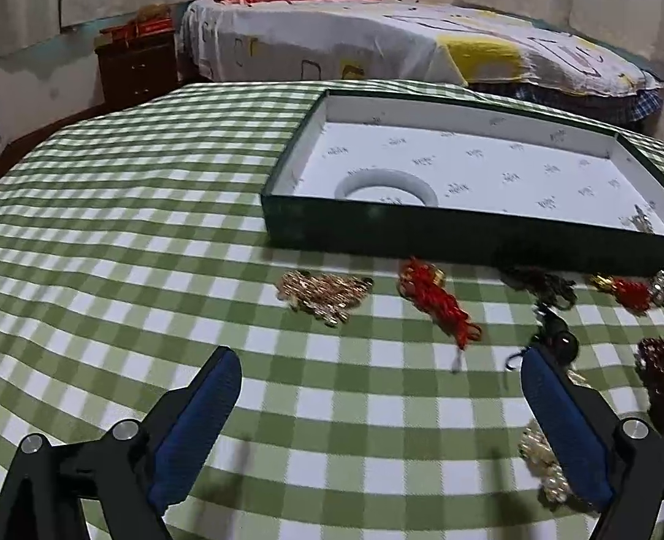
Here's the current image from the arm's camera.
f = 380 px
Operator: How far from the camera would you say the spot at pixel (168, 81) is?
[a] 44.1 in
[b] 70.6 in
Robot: [b]
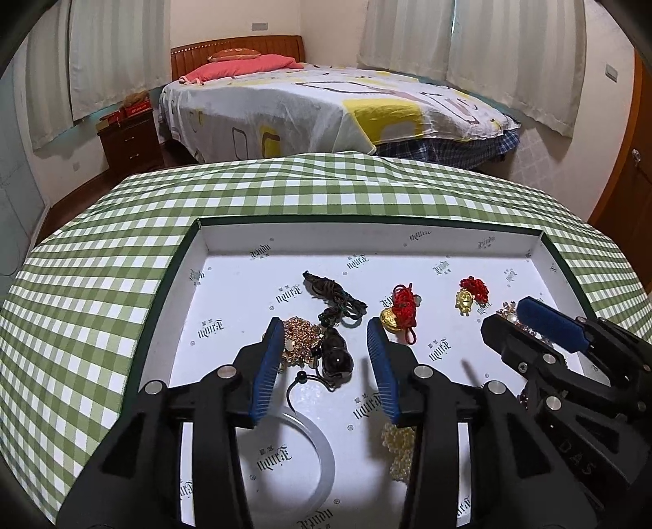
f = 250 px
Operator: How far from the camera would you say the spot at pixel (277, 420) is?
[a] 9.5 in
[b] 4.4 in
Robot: [b]
